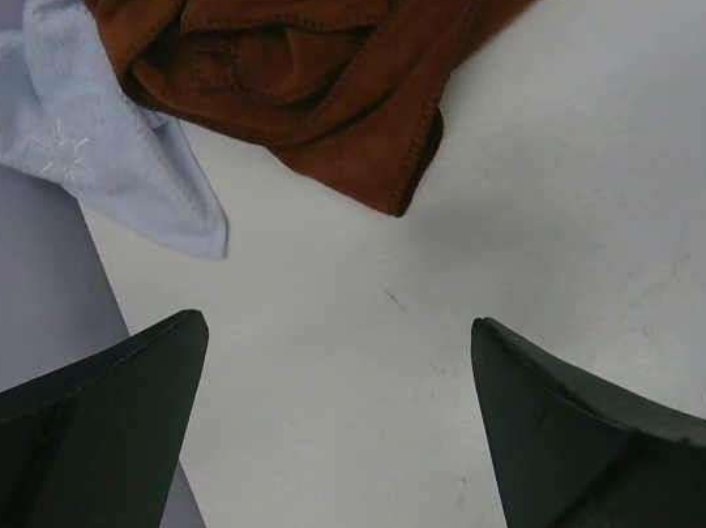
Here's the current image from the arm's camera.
* **the cloth seen at x=33, y=102 L/R:** Left.
* **L/R of the brown towel seen at x=317, y=56 w.r.t. gripper:** Left.
* **TCP to the brown towel seen at x=317, y=56 along tool axis:** 15.9cm.
